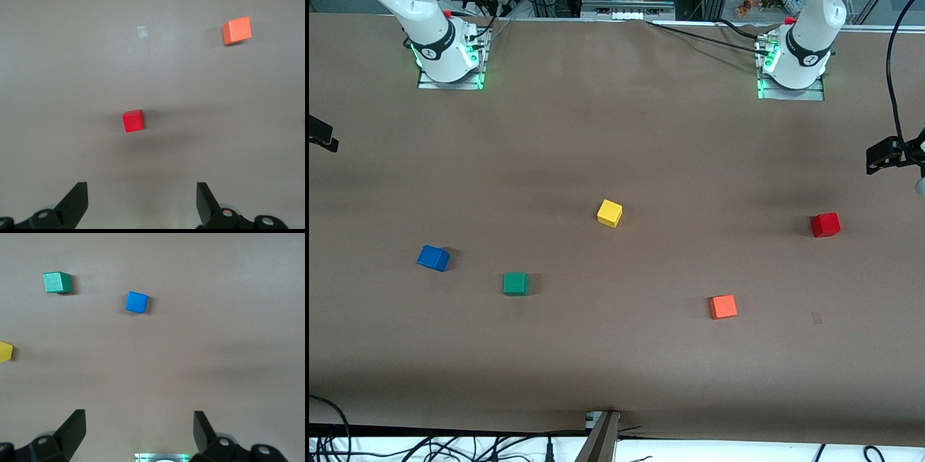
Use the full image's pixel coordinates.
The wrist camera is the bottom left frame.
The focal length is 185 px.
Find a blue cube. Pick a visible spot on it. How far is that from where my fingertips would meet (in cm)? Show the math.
Where the fingertips would meet: at (141, 415), depth ≈ 16.4 cm
Blue cube: at (136, 301), depth ≈ 48.7 cm
Forward = object depth - fingertip depth = 48.7 - 16.4 = 32.3 cm
Right of the fingertips ≈ -3.5 cm
Down from the fingertips ≈ -18.2 cm
Total distance = √(forward² + right² + down²) = √(32.3² + (-3.5)² + (-18.2)²) = 37.2 cm
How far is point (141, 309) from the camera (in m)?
0.493
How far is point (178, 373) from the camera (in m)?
0.583
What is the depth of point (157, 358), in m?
0.574
